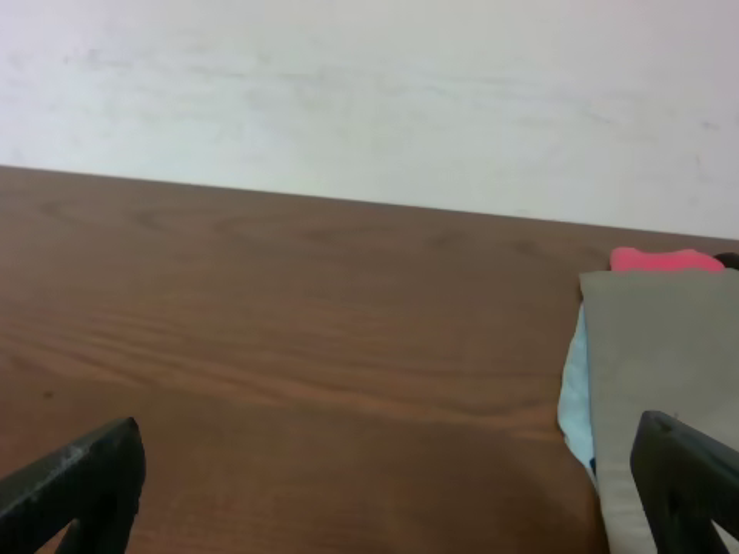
Pixel (108, 279) sits forty-four centimetres from the camera.
The 3D distance between pixel (187, 319) and pixel (536, 454) comes to twenty-seven centimetres.
The additional distance from the camera to pixel (357, 376), beyond pixel (536, 454), is five centimetres.
Pixel (187, 319) is at a depth of forty centimetres.
Pixel (627, 459) sits twenty-seven centimetres from the camera.
